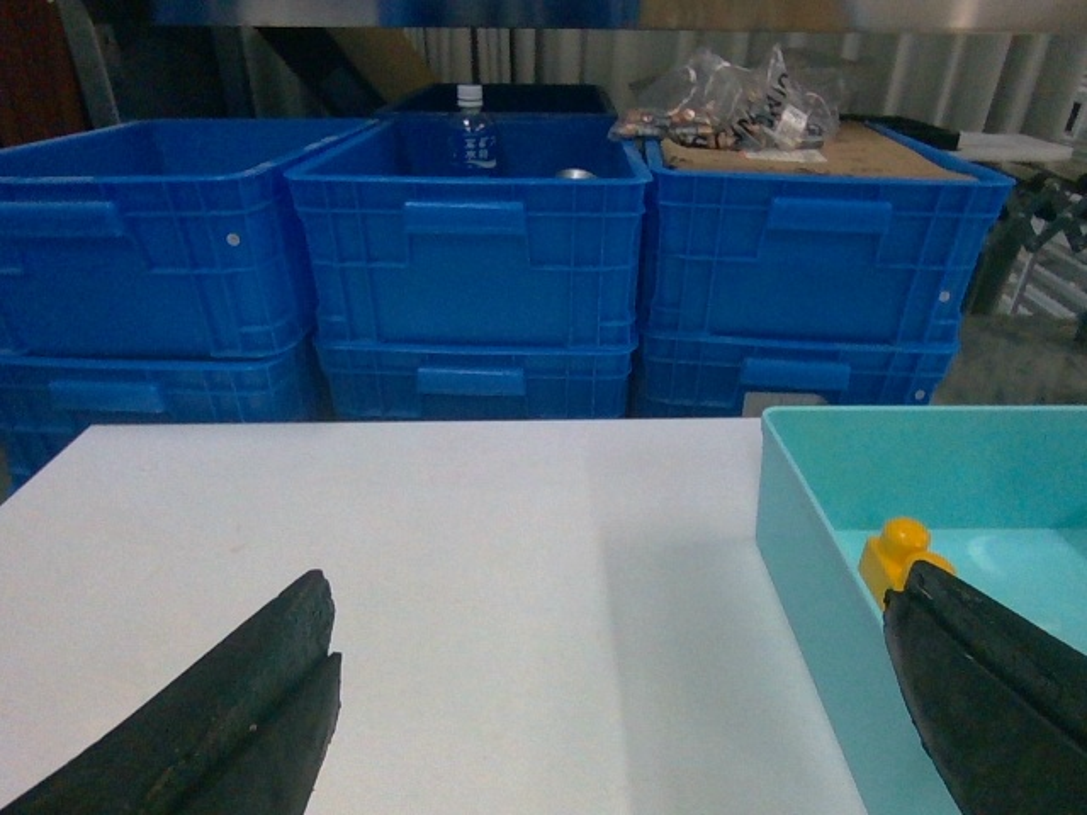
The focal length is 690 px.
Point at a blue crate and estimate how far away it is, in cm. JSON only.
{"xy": [518, 258], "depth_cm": 60.6}
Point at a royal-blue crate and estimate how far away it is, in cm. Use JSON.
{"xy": [376, 381], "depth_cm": 67.3}
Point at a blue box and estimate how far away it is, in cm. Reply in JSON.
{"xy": [688, 374], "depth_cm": 70.2}
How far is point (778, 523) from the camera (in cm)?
42.6
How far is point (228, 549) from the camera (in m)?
0.480
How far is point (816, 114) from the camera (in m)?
0.809
